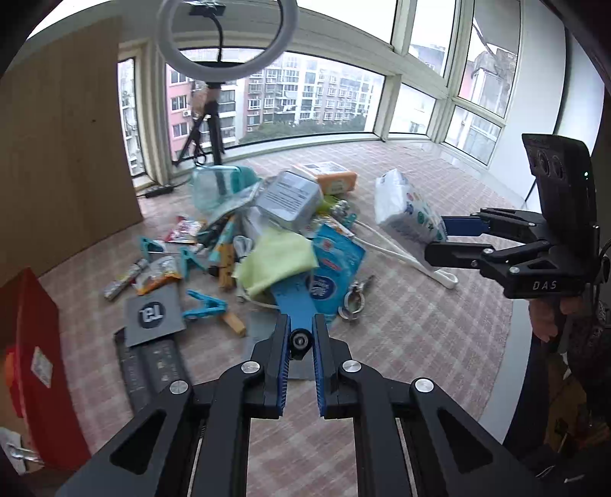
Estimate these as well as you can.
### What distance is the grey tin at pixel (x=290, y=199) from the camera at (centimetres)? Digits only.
28.8

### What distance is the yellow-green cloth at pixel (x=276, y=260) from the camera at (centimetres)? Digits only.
24.8

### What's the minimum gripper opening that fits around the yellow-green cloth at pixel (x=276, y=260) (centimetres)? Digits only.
9.0

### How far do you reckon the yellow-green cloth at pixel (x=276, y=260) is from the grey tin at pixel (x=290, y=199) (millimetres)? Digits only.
87

